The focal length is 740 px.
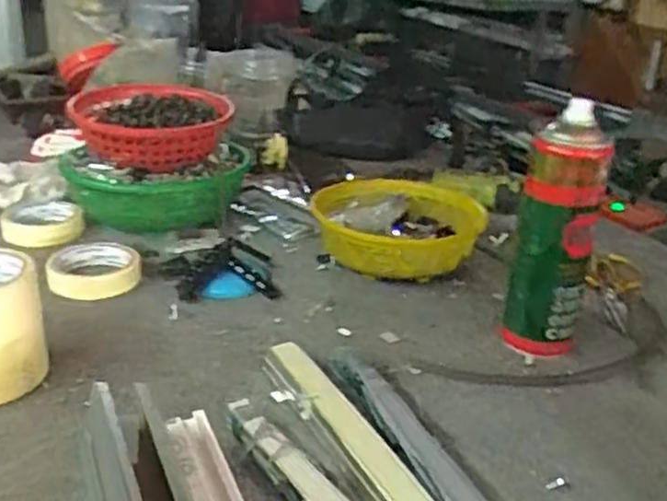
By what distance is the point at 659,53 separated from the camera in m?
2.242

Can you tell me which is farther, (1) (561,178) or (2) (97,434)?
(1) (561,178)

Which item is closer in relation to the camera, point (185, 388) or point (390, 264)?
point (185, 388)

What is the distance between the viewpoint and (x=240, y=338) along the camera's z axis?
0.665m

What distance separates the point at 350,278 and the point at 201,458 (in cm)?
36.9

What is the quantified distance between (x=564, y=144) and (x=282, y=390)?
0.990ft

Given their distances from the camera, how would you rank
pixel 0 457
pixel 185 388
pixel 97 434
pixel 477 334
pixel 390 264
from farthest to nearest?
pixel 390 264 → pixel 477 334 → pixel 185 388 → pixel 0 457 → pixel 97 434

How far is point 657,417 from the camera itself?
23.40 inches

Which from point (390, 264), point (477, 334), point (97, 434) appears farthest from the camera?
point (390, 264)

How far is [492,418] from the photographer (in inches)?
22.83

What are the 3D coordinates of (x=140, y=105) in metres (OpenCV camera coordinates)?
(-0.245, -0.184, 0.926)

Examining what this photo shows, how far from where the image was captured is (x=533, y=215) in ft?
2.290

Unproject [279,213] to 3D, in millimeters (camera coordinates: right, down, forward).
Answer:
(-71, -49, 962)

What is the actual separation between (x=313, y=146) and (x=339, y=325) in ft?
1.991

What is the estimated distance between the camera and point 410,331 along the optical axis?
0.706 m

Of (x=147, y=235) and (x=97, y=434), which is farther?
(x=147, y=235)

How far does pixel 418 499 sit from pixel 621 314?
38.0cm

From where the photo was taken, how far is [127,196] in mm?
827

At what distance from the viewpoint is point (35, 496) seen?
0.468m

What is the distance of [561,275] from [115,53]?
812mm

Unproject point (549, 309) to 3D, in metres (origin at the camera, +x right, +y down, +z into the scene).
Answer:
(0.191, 0.053, 0.658)

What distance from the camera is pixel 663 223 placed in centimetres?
189.1

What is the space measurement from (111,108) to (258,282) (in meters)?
0.335
